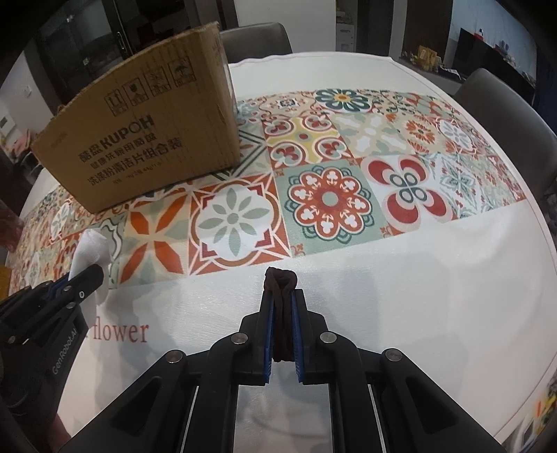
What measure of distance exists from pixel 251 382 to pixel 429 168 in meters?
0.275

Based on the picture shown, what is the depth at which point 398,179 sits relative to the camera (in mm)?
201

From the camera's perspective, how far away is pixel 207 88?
132 mm

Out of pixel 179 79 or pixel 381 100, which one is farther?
pixel 381 100

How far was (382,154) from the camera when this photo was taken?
0.219 metres

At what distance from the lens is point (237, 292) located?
16.3 cm

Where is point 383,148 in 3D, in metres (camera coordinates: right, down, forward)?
(0.123, -0.111, 0.224)

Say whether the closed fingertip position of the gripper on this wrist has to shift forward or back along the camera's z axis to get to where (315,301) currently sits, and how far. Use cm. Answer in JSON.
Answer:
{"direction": "forward", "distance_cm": 2.6}

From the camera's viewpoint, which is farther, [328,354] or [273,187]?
[273,187]

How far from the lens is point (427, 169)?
0.676 ft

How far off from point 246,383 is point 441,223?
21.7 centimetres

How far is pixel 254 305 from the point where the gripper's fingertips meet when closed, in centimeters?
3.8

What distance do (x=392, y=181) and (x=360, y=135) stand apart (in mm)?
83

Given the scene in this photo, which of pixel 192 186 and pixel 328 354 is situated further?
pixel 192 186

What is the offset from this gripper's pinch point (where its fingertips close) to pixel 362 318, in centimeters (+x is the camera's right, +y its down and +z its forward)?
(5.9, 2.2, 1.6)

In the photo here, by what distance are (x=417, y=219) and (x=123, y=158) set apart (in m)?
0.300

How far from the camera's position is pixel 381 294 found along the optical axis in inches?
5.98

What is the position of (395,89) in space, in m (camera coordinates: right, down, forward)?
(0.233, -0.308, 0.312)

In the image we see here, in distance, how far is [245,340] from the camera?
72 millimetres

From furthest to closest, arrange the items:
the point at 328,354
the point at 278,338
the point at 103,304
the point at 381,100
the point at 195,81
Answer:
the point at 381,100 > the point at 103,304 > the point at 195,81 > the point at 278,338 > the point at 328,354

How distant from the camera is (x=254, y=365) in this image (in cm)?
6.3

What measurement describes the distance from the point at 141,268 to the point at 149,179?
0.324ft

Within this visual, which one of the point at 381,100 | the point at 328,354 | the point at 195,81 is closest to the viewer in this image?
the point at 328,354

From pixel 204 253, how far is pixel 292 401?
0.141 meters

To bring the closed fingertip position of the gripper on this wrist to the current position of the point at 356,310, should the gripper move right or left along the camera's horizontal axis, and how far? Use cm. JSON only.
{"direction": "right", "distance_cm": 5.5}

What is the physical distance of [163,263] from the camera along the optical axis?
0.591ft

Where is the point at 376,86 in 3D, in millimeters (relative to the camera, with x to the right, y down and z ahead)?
(189, -305, 316)
